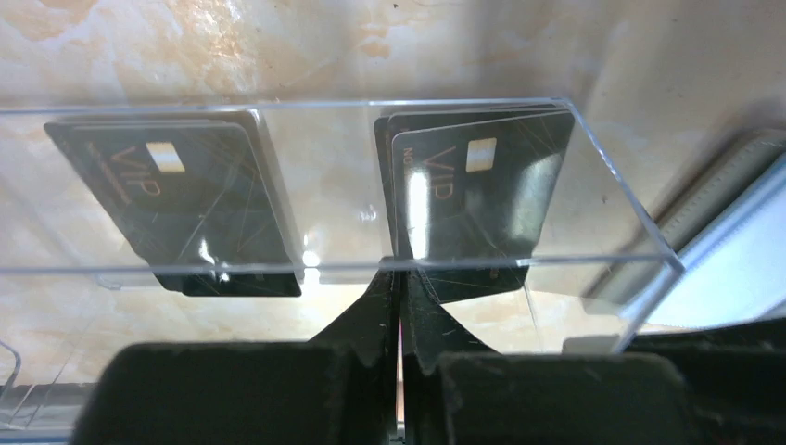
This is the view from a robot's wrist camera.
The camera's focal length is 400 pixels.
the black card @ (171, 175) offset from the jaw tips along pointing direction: 0.7 in
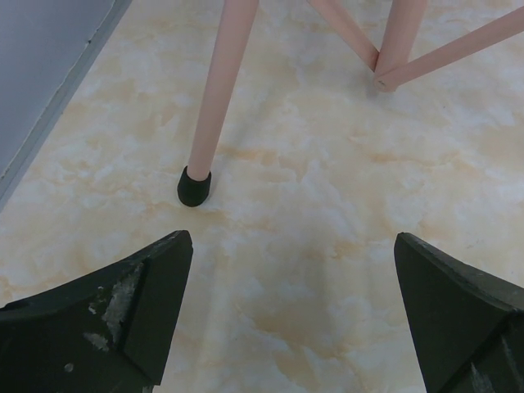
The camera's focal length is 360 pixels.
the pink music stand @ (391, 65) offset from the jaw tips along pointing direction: 5.0 in
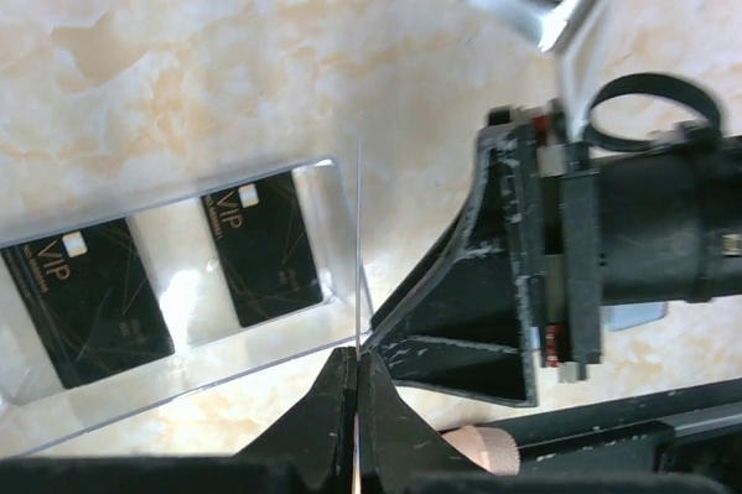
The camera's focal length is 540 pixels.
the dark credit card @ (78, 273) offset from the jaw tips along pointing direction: 4.4 in
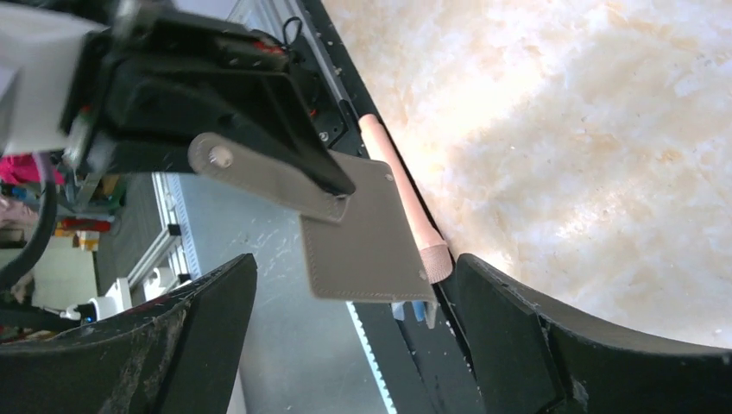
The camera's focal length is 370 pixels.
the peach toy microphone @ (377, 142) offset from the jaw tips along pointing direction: 11.3 in
